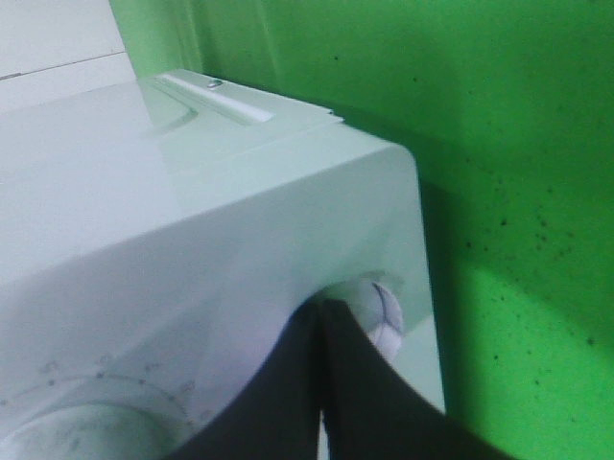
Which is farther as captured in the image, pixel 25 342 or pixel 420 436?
pixel 25 342

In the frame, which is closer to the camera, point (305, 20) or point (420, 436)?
point (420, 436)

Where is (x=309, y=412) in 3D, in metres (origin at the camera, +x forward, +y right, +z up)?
(0.077, 0.000, -0.032)

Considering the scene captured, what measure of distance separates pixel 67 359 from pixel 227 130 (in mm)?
84

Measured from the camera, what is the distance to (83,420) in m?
0.092

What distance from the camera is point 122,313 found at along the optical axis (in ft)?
0.307

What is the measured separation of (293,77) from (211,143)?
7.0cm

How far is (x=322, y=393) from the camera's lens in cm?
10.2

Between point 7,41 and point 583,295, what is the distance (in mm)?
790

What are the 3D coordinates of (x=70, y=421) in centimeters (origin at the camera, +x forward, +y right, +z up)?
(9.1, -4.5, -3.9)

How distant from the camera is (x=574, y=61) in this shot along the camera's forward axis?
0.085 m

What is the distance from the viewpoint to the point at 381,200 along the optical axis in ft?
0.357

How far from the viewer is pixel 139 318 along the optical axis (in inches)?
3.74

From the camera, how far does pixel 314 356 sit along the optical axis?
0.308ft

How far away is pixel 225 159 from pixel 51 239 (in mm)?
45

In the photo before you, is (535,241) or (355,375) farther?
(535,241)

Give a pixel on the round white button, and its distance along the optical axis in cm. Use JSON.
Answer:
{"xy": [388, 316], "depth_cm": 11.9}

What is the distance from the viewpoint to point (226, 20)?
0.251m
